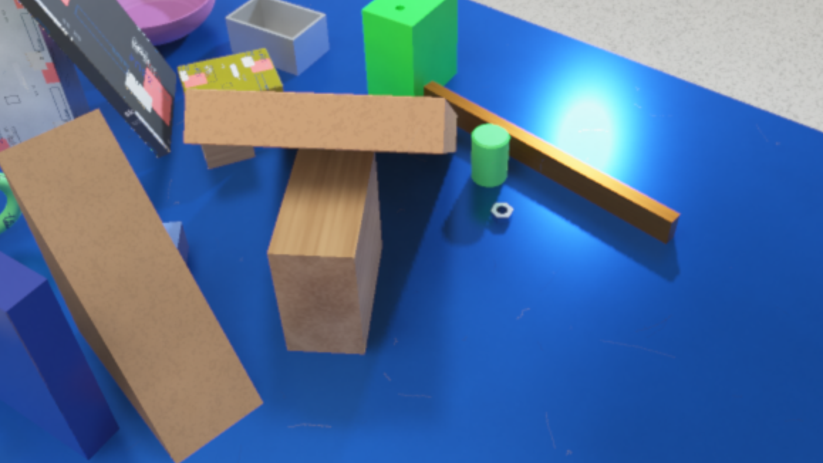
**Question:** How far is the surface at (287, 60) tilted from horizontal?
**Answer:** 90°

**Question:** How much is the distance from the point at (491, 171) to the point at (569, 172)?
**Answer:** 5.4 cm

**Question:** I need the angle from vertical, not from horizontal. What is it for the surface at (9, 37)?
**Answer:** 0°

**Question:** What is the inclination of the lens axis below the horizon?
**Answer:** 46°

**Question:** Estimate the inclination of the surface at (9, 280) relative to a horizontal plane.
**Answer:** 0°

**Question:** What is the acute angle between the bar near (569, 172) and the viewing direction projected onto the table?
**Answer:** 45°

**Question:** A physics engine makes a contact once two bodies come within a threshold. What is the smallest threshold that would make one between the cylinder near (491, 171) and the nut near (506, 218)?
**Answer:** 2.2 cm

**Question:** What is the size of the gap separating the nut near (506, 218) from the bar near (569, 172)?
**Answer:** 4.6 cm

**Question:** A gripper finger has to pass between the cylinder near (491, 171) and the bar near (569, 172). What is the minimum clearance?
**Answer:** 1.4 cm

